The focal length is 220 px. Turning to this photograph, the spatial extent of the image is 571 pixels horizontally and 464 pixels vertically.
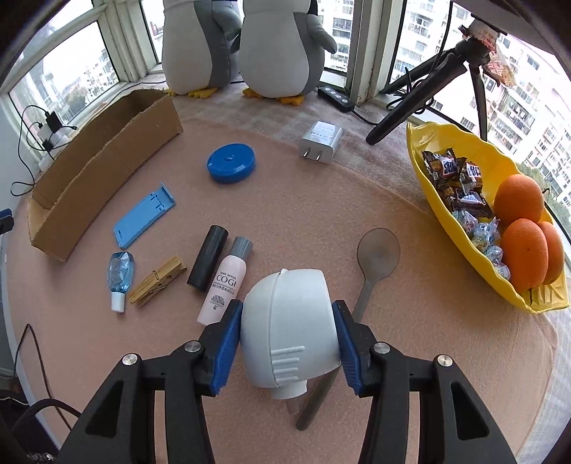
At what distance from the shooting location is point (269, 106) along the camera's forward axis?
0.887 feet

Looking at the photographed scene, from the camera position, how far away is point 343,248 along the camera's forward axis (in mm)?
174

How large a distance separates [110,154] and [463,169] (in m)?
0.383

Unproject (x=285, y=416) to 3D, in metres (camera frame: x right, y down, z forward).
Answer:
(-0.001, 0.118, 0.122)

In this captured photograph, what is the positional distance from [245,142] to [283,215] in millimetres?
115

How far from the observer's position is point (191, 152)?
0.231m

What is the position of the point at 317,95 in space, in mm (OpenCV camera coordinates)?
(49, -240, 285)

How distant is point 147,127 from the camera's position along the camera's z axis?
20.0 cm

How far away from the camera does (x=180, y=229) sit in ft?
0.610

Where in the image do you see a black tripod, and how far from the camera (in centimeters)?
(428, 86), 14.4 centimeters

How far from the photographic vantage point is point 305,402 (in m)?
0.126

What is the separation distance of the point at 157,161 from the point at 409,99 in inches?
12.02

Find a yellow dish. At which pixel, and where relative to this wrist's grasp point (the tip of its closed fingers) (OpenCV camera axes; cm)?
(428, 171), offset (13.7, -11.1, 4.4)

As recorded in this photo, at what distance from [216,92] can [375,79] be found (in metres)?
0.266

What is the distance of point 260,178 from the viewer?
0.207 metres

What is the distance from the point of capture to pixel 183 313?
0.507 feet

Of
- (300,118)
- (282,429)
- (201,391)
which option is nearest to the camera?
(201,391)

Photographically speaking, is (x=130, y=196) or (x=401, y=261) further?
(x=130, y=196)

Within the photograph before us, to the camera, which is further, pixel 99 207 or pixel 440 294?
pixel 99 207
